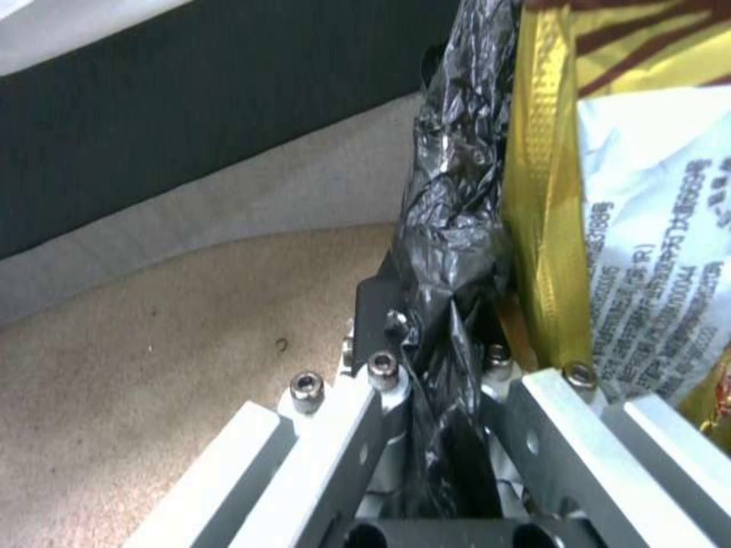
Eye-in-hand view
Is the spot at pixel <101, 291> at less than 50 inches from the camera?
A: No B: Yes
B: Yes
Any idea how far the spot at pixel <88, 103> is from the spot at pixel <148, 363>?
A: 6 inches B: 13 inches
B: 13 inches
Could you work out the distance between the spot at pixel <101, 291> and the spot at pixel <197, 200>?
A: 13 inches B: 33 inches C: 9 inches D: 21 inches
C: 9 inches
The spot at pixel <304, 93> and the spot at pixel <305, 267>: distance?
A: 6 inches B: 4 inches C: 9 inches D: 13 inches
C: 9 inches
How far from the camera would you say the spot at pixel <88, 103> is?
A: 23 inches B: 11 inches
B: 11 inches
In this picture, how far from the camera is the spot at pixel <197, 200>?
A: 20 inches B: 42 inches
A: 20 inches
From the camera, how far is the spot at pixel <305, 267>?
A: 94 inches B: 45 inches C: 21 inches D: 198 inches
C: 21 inches
